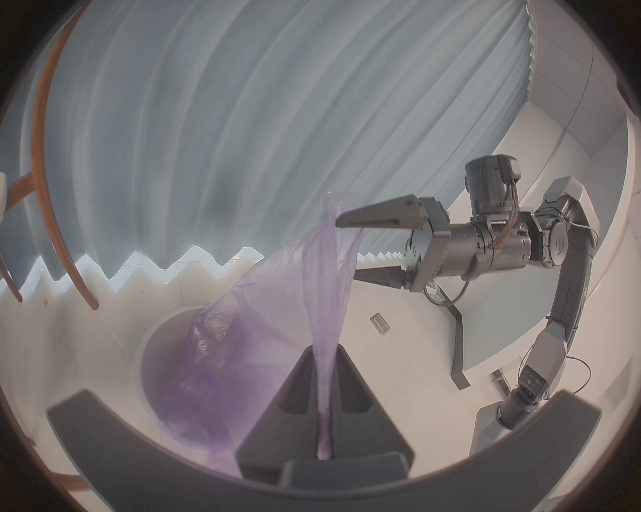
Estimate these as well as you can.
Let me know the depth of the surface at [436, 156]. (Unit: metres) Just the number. 0.731
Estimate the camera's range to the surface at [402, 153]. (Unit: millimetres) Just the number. 618
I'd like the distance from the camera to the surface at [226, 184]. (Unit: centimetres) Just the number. 41.5
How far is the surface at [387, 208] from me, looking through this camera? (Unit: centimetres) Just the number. 13.0
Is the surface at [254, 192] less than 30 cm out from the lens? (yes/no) No
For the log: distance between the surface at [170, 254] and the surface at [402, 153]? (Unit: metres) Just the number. 0.917
